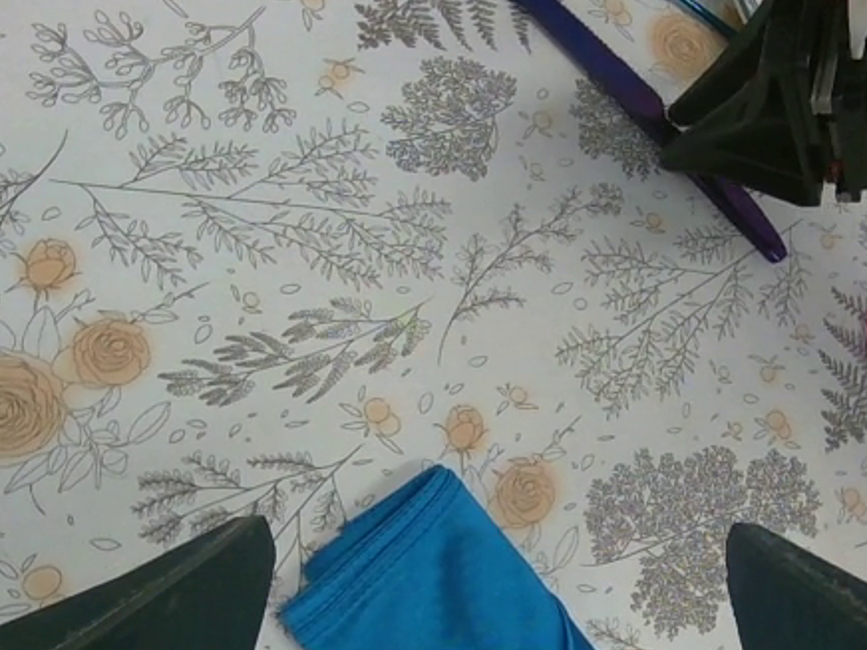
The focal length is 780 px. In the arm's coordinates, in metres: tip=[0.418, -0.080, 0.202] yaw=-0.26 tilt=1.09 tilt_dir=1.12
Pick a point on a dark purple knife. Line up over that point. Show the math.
Dark purple knife: pixel (605, 68)
Going straight down, the gripper lands at: (359, 561)
Gap right in the image ≈ 0.113 m
Gap up in the image ≈ 0.244 m
Image right, in the arm's axes = (cos(yaw), sin(yaw)) = (cos(-0.26), sin(-0.26)) = (0.966, -0.257)
Image up, in the arm's axes = (-sin(yaw), cos(yaw)) = (0.257, 0.966)
Move = gap right * image right + gap up * image up = 0.113 * (0.966, -0.257) + 0.244 * (0.257, 0.966) = (0.172, 0.207) m
Target = tip + move = (0.418, -0.080) + (0.172, 0.207) = (0.590, 0.127) m
Distance to move = sqrt(0.172^2 + 0.207^2) = 0.269 m
Lined up to begin with (within 0.02 m)? 0.269 >= 0.02, so no
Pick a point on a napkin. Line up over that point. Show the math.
Napkin: pixel (424, 615)
Going straight down, the gripper lands at: (359, 561)
Gap right in the image ≈ 0.028 m
Gap up in the image ≈ -0.020 m
Image right, in the arm's axes = (cos(yaw), sin(yaw)) = (cos(-0.26), sin(-0.26)) = (0.966, -0.257)
Image up, in the arm's axes = (-sin(yaw), cos(yaw)) = (0.257, 0.966)
Move = gap right * image right + gap up * image up = 0.028 * (0.966, -0.257) + (-0.020) * (0.257, 0.966) = (0.022, -0.027) m
Target = tip + move = (0.418, -0.080) + (0.022, -0.027) = (0.440, -0.107) m
Distance to move = sqrt(0.022^2 + (-0.027)^2) = 0.035 m
Lined up to begin with (within 0.02 m)? 0.035 >= 0.02, so no
